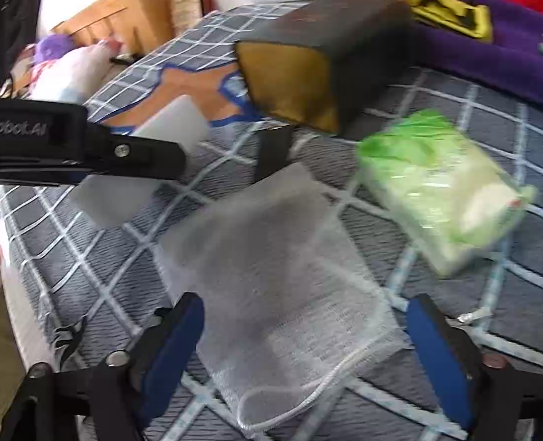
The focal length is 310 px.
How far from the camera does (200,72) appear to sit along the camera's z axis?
28.9 cm

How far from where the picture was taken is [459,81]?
0.625 feet

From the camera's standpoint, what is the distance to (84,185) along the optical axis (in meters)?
0.133

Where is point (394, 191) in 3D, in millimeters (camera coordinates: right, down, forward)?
(53, -12, 126)

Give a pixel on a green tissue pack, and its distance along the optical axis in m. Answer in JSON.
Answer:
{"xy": [444, 185], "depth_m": 0.112}

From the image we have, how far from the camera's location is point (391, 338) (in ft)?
0.359

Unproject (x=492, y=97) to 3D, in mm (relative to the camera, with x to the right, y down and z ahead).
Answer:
(164, -94, 173)

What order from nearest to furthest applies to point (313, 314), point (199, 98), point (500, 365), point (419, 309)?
point (500, 365) < point (419, 309) < point (313, 314) < point (199, 98)

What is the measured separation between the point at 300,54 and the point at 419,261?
12.2 centimetres

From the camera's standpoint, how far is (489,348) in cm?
9.2

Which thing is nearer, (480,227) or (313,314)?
(480,227)

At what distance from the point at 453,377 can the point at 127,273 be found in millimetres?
165

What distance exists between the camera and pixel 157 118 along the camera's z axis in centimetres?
15.3

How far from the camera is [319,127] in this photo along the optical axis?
18.7cm

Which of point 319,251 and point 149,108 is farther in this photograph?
point 149,108

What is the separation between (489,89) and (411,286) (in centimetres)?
18.0

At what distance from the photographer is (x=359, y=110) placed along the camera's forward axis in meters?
0.185

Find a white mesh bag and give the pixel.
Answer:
(279,275)

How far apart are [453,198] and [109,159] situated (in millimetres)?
143
